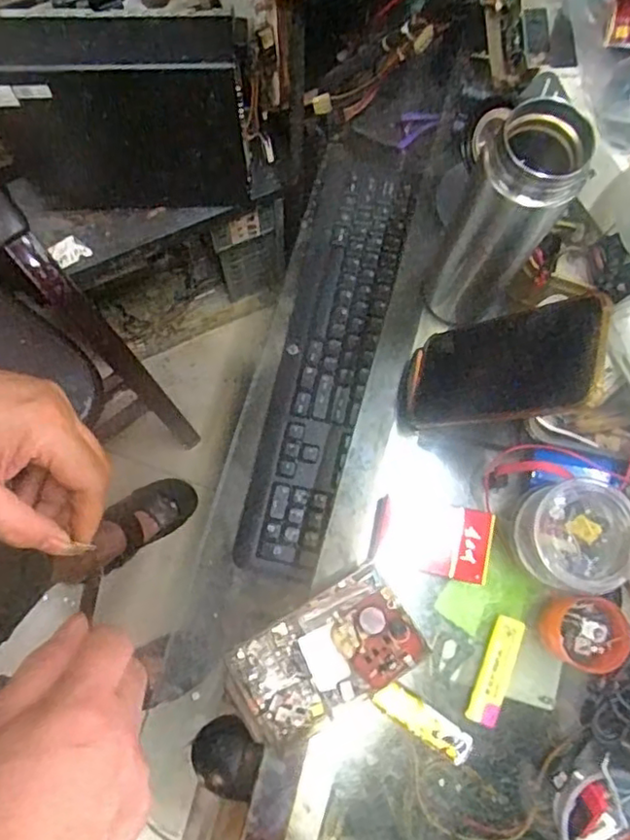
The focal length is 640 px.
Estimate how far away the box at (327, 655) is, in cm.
48.2
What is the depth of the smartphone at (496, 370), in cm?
46.4
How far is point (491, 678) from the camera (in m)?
0.488
